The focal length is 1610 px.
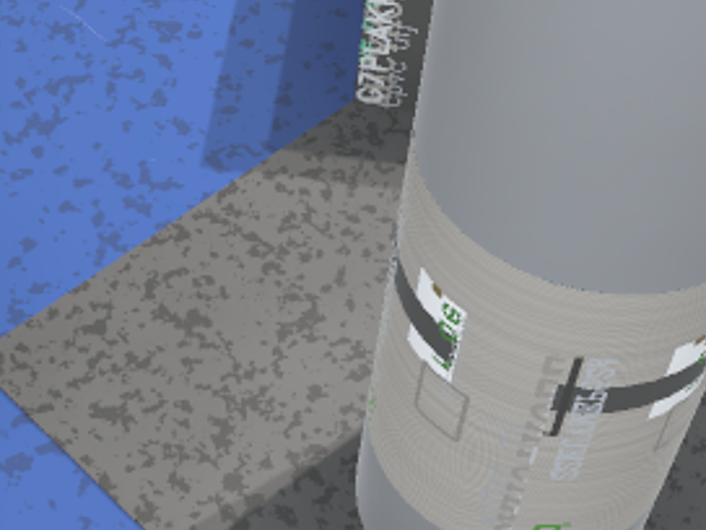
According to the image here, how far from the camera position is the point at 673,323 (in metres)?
0.371

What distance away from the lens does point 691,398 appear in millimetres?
413

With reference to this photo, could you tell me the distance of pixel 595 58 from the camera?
0.310 meters

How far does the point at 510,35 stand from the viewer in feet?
1.048

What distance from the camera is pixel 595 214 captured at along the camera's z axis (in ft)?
1.116
